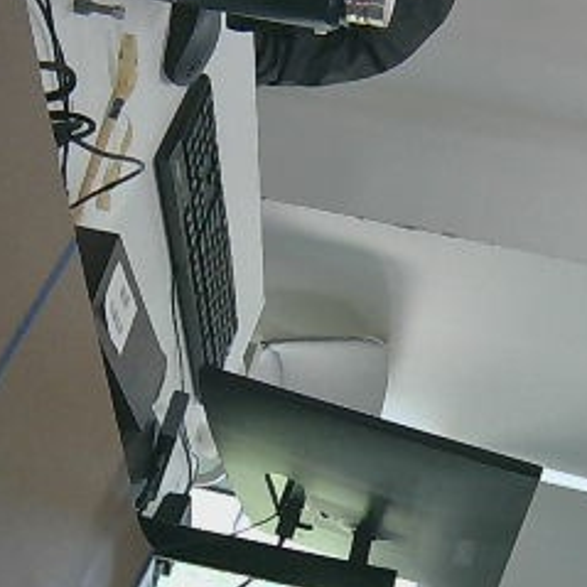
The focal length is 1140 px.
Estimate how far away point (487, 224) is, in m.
2.37
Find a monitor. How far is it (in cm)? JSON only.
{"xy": [357, 487], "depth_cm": 113.1}
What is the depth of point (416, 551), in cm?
126.3
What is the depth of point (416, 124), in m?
2.51
